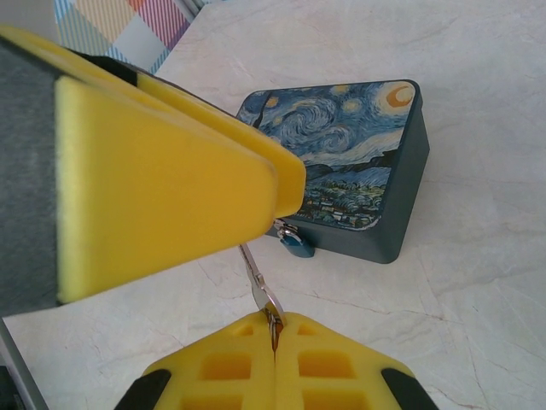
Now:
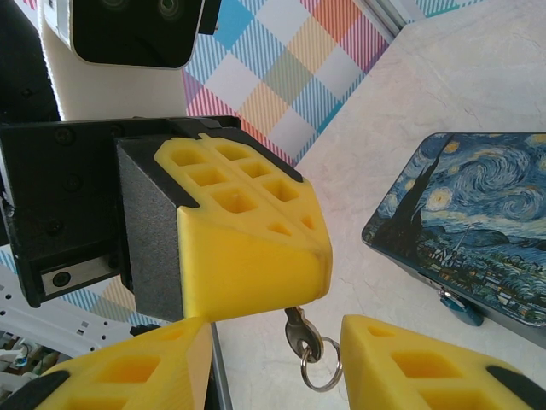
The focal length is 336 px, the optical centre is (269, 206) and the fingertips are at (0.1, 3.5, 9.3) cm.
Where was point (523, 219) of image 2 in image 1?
[339, 151]
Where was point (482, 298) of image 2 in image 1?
[321, 220]
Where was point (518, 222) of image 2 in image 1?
[336, 154]
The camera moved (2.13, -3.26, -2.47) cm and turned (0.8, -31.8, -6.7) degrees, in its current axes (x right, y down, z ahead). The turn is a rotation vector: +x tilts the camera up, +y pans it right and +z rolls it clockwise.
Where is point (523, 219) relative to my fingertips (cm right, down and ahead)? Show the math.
Same point in image 1: (339, 151)
Lens distortion: small
Corrected for the turn = (339, 151) rotated by (-0.8, 31.8, 6.7) degrees = (597, 162)
Disparity in x = 597 - 523 = 74 px
Pixels from centre = 597 - 269 = 328 px
Depth = (focal length · move right - pixels from centre · move ahead) / disparity = (336 · 2.13 - 328 · (-2.47)) / 74 = (715.68 - (-810.16)) / 74 = 1525.84 / 74 = 20.6 cm
Right of the camera ≈ 15.8 cm
Down from the camera ≈ 0.9 cm
Offset = (right, down, depth) - fingertips = (15.8, 0.9, 20.6) - (0.1, 3.5, 9.3) = (15.7, -2.6, 11.3) cm
If I closed now, would that point be between the fingertips? no
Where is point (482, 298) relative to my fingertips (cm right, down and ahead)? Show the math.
Same point in image 1: (321, 220)
Lens distortion: small
Corrected for the turn = (321, 220) rotated by (-0.8, 31.8, 6.7) degrees = (553, 251)
Disparity in x = 553 - 482 = 71 px
Pixels from centre = 553 - 269 = 284 px
Depth = (focal length · move right - pixels from centre · move ahead) / disparity = (336 · 2.13 - 284 · (-2.47)) / 71 = (715.68 - (-701.48)) / 71 = 1417.16 / 71 = 20.0 cm
Right of the camera ≈ 12.9 cm
Down from the camera ≈ 5.6 cm
Offset = (right, down, depth) - fingertips = (12.9, 5.6, 20.0) - (0.1, 3.5, 9.3) = (12.8, 2.1, 10.7) cm
If I closed now, would that point be between the fingertips? no
